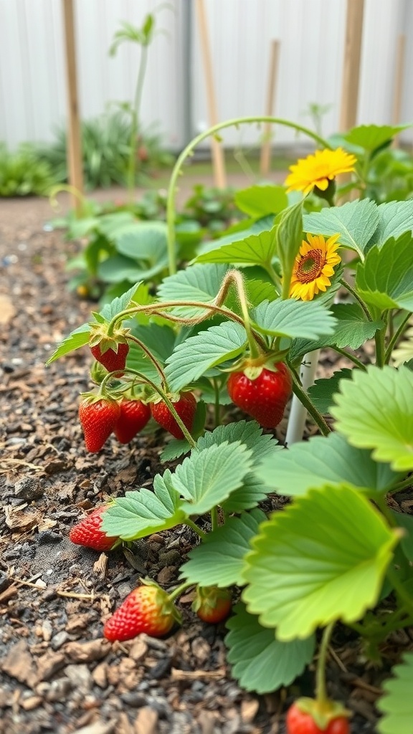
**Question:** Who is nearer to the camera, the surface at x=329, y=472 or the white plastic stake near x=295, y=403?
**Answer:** the surface at x=329, y=472

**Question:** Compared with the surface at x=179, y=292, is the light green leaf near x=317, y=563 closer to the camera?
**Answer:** yes

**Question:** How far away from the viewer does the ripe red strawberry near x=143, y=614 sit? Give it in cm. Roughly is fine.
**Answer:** about 51 centimeters

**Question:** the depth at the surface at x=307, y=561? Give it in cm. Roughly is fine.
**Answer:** about 45 centimeters

